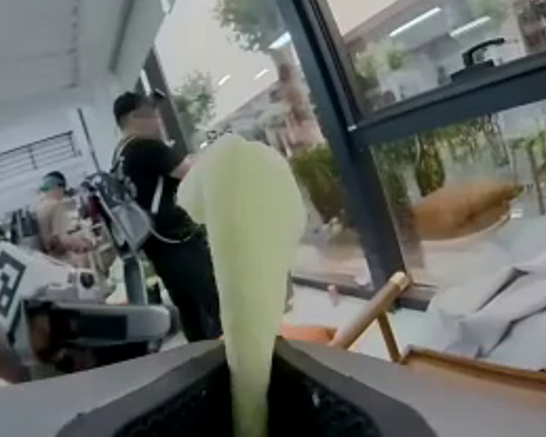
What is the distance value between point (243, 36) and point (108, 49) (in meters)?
2.069

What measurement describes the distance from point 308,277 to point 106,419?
160.4 cm

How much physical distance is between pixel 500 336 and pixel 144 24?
2523 millimetres

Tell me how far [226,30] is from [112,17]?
1.494 metres

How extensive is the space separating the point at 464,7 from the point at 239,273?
2.928 ft

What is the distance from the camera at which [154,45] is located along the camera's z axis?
200.2 centimetres

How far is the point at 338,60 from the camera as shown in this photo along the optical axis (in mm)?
970

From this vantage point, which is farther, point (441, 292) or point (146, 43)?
point (146, 43)

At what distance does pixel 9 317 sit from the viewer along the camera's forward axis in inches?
9.11

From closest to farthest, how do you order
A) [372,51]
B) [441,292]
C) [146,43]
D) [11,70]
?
[372,51], [441,292], [146,43], [11,70]

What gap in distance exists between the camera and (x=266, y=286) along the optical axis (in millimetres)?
93

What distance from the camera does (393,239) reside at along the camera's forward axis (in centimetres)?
114.0

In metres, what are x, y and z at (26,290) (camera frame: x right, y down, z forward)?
(-0.223, 0.070, 0.243)

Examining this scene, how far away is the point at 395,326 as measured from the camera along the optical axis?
108.0cm

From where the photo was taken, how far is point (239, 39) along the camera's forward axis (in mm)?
1376

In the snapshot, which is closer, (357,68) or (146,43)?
(357,68)

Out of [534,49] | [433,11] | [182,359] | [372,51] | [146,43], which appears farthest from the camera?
[146,43]

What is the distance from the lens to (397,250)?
45.34 inches

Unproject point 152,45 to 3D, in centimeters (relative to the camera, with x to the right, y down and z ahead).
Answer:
(-85.2, -122.3, 196.3)

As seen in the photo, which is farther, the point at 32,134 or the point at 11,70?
the point at 32,134

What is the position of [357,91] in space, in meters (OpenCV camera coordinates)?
(0.285, -0.416, 0.990)

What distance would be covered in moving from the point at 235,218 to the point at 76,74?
423.4 centimetres

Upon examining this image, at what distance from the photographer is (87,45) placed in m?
2.564
